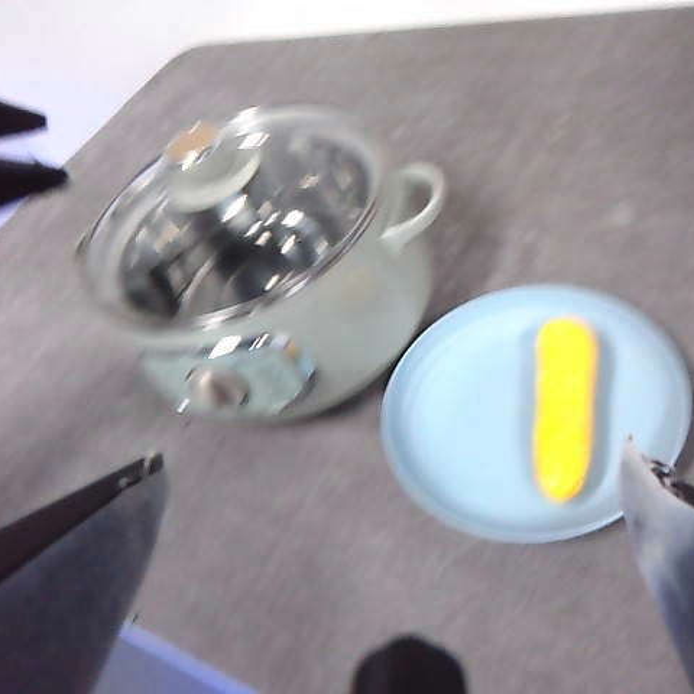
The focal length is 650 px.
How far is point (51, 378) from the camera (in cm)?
62.6
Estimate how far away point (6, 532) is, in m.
0.093
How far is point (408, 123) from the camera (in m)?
0.718
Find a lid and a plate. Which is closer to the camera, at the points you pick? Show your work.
Lid: at (247, 206), depth ≈ 54.3 cm
Plate: at (456, 411), depth ≈ 46.5 cm
Comparison: 46.5 < 54.3
Closer to the camera: plate
